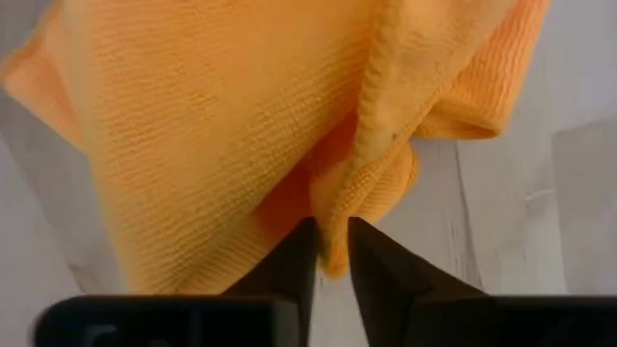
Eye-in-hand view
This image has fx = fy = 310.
the orange towel at (193, 115) z-depth - 9.5 centimeters
pixel (349, 49) z-depth - 9.5 centimeters
pixel (36, 244) z-depth - 13.5 centimeters
pixel (166, 220) z-depth - 9.4 centimeters
pixel (319, 186) z-depth - 10.8 centimeters
pixel (423, 234) z-depth - 15.3 centimeters
real distance the orange towel at (193, 115) to pixel (166, 220) - 3.3 centimeters
pixel (185, 141) depth from viewpoint - 9.5 centimeters
